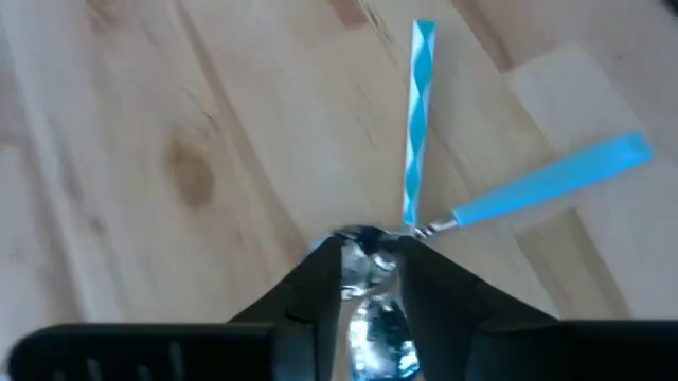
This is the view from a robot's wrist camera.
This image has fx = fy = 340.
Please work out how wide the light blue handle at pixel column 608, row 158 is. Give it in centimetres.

Looks like 1.2 centimetres.

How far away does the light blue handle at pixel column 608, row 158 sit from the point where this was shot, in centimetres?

That's 14.0 centimetres.

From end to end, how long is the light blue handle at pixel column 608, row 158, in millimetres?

Looks like 87 millimetres.

